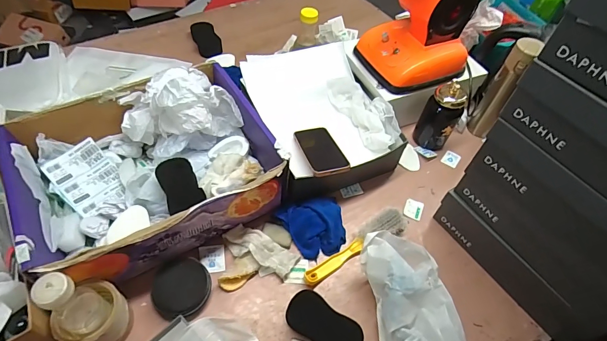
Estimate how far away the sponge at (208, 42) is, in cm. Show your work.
Opposite edges: (198, 21), (215, 56)
True size across the view ≈ 10.7 cm
Apparent size = √((215 - 198)² + (56 - 21)²) = 39 px
Focal length ≈ 370 px
Depth = focal length · true size / apparent size = 370 · 10.7 / 39 = 101.5 cm
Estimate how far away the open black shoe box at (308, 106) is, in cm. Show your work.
Opposite edges: (304, 49), (349, 185)
True size across the view ≈ 31.3 cm
Apparent size = √((349 - 304)² + (185 - 49)²) = 143 px
Depth = focal length · true size / apparent size = 370 · 31.3 / 143 = 81.0 cm
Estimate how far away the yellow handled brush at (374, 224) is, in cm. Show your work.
Opposite edges: (303, 277), (404, 216)
True size across the view ≈ 21.6 cm
Apparent size = √((404 - 303)² + (277 - 216)²) = 118 px
Depth = focal length · true size / apparent size = 370 · 21.6 / 118 = 67.7 cm
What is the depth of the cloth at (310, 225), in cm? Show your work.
Opposite edges: (282, 225), (341, 208)
True size across the view ≈ 11.6 cm
Apparent size = √((341 - 282)² + (225 - 208)²) = 61 px
Depth = focal length · true size / apparent size = 370 · 11.6 / 61 = 70.4 cm
